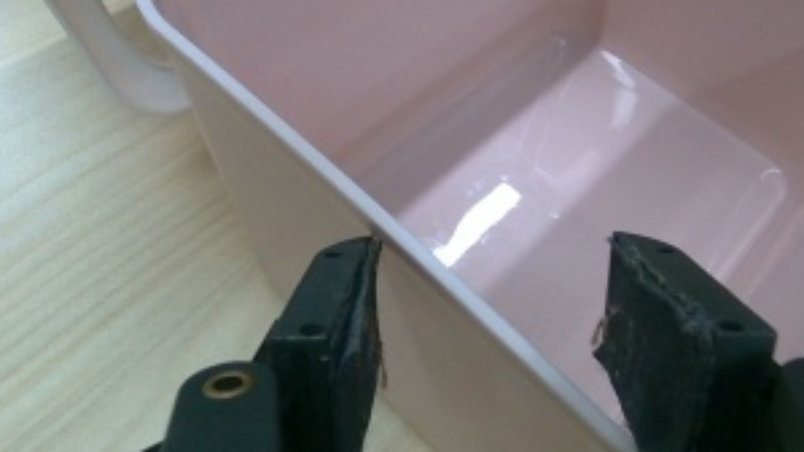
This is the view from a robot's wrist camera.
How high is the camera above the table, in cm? 20.8 cm
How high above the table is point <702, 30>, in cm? 3.8 cm
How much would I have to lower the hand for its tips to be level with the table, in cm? 10.7 cm
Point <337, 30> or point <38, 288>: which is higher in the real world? point <337, 30>
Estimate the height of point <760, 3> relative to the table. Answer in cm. 6.1 cm
